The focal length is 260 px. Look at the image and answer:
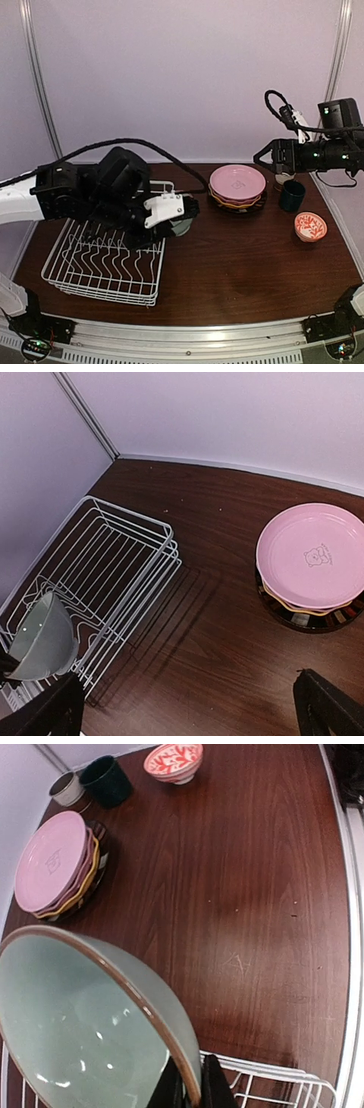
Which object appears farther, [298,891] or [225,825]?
[225,825]

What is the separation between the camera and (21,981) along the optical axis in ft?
0.377

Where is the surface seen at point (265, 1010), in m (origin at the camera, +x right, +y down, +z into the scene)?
(0.103, 0.104, 0.291)

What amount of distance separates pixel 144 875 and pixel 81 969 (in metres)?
0.310

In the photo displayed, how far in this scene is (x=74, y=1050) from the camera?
0.430 feet

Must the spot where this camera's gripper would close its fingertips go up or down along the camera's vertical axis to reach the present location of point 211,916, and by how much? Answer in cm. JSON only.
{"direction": "up", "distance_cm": 6.9}

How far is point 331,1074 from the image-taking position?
237 millimetres

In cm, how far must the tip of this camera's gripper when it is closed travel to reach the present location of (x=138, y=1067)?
4.8

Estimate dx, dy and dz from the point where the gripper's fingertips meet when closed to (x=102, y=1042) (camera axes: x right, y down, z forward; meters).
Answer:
(-0.050, 0.012, 0.041)

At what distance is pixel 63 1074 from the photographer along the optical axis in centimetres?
12.5

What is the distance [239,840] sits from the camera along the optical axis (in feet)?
1.215

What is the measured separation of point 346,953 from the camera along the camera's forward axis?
0.274 metres

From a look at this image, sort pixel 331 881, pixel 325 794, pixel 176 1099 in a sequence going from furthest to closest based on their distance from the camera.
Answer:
pixel 325 794 → pixel 331 881 → pixel 176 1099

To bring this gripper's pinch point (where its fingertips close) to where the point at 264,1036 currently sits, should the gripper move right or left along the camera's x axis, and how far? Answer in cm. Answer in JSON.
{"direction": "right", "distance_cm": 9.8}

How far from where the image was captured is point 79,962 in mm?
117

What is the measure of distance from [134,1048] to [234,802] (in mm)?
403

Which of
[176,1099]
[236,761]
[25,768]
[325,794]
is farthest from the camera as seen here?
[25,768]

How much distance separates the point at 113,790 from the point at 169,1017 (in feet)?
1.654

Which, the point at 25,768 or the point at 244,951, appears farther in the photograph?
the point at 25,768

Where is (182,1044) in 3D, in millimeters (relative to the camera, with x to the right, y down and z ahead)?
(0, 35, 70)

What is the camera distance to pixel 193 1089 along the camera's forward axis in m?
0.067

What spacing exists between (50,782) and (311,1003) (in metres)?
0.867

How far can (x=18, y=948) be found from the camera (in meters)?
0.106

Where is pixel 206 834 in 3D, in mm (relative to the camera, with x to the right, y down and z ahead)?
(39, -148, 394)

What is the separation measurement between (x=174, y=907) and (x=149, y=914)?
0.041 m

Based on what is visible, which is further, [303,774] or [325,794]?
[303,774]

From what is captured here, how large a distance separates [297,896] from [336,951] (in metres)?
0.090
